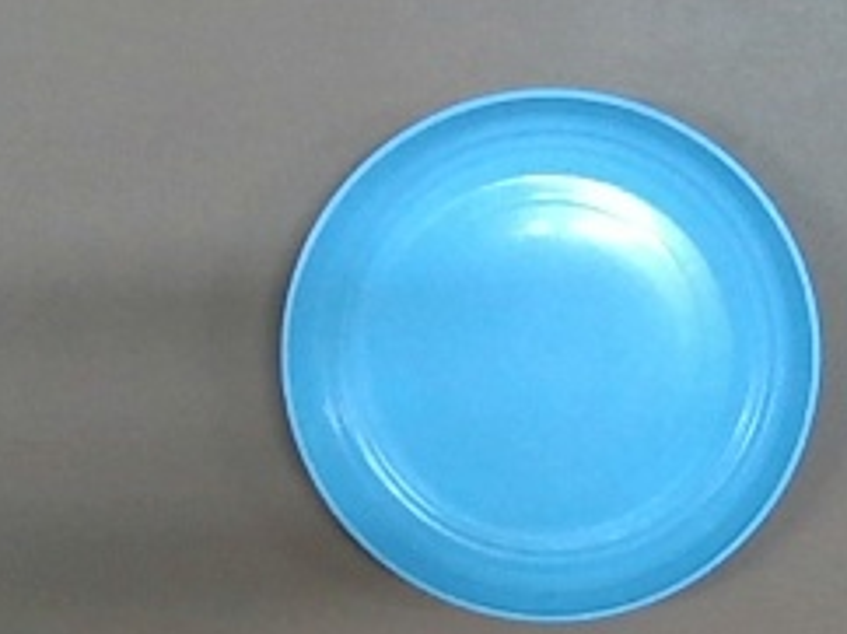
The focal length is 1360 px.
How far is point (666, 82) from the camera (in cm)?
50.0
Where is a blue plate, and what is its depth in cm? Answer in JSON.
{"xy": [551, 324], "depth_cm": 51.2}
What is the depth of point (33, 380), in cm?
52.8
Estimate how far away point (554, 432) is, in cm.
52.0
